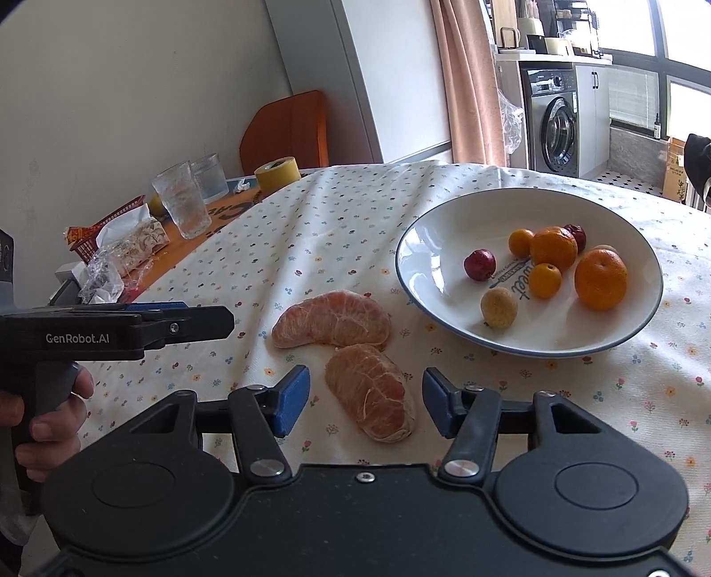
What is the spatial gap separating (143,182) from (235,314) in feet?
3.765

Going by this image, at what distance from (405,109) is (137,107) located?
1017mm

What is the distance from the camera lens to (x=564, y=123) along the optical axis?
4.695ft

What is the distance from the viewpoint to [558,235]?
0.218 metres

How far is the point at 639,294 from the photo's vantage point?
0.555 ft

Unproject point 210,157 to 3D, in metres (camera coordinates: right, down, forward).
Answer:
(-0.341, -0.299, 0.632)

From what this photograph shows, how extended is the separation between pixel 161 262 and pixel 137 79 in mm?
1009

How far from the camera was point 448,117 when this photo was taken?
3.552ft

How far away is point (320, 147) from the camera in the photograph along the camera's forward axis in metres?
1.021

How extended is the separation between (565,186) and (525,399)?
0.328 meters

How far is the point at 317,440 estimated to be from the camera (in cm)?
18.3

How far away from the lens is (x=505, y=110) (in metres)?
1.154

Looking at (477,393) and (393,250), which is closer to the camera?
(477,393)

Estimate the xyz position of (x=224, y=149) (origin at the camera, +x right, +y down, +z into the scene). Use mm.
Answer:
(-588, -596, 1200)

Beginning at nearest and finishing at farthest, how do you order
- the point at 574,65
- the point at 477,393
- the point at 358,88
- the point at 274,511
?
1. the point at 274,511
2. the point at 477,393
3. the point at 358,88
4. the point at 574,65

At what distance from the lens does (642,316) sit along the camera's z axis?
145mm

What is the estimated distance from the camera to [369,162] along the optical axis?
3.532 ft

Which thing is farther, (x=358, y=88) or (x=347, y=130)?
(x=347, y=130)

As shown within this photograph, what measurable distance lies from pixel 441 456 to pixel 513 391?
2.28 inches

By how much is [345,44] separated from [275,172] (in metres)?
0.614

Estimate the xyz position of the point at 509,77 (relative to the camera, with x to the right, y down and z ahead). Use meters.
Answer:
(0.663, -0.993, 1.179)

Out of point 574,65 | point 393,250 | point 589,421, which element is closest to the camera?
point 589,421

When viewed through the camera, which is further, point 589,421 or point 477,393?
point 477,393
